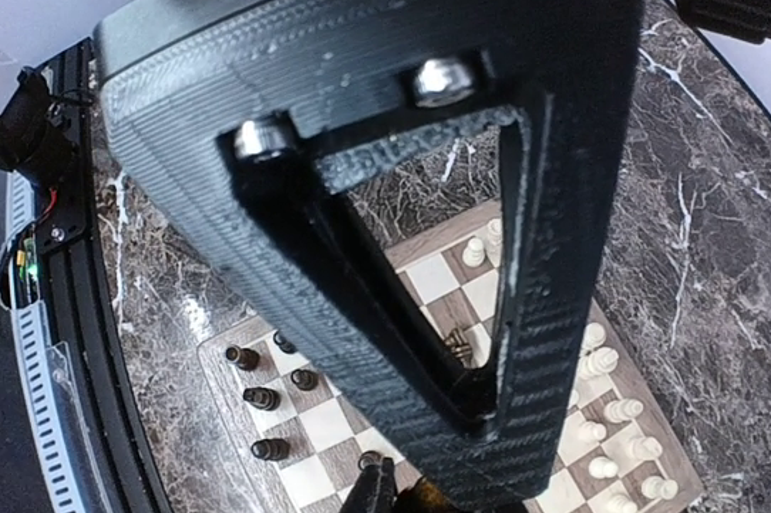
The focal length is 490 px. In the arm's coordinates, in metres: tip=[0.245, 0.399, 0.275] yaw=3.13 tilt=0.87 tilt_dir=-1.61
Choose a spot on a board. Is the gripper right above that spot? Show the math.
Board: at (303, 489)
Going straight down, the gripper lands at: (432, 482)
Gap right in the picture: about -0.084 m
Gap up in the picture: about -0.030 m
Picture right, in the arm's axes = (cos(yaw), sin(yaw)) = (cos(3.13), sin(3.13)) = (-1.000, 0.012)
Picture up, in the arm's axes = (-sin(yaw), cos(yaw)) = (-0.012, -1.000)
Move = gap right * picture right + gap up * picture up = -0.084 * (-1.000, 0.012) + (-0.030) * (-0.012, -1.000) = (0.084, 0.029) m
New position = tip + move = (0.245, 0.399) + (0.084, 0.029) = (0.329, 0.428) m
Length of the move = sqrt(0.084^2 + 0.029^2) = 0.089 m
Lined up (within 0.02 m)? 0.089 >= 0.02, so no
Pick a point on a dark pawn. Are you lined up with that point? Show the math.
Dark pawn: at (265, 398)
Going straight down, the gripper lands at: (432, 482)
Gap right in the picture: about -0.104 m
Gap up in the picture: about 0.032 m
Picture right, in the arm's axes = (cos(yaw), sin(yaw)) = (cos(3.13), sin(3.13)) = (-1.000, 0.012)
Picture up, in the arm's axes = (-sin(yaw), cos(yaw)) = (-0.012, -1.000)
Move = gap right * picture right + gap up * picture up = -0.104 * (-1.000, 0.012) + 0.032 * (-0.012, -1.000) = (0.104, -0.033) m
New position = tip + move = (0.245, 0.399) + (0.104, -0.033) = (0.349, 0.366) m
Length of the move = sqrt(0.104^2 + (-0.033)^2) = 0.109 m
Lined up (within 0.02 m)? 0.109 >= 0.02, so no
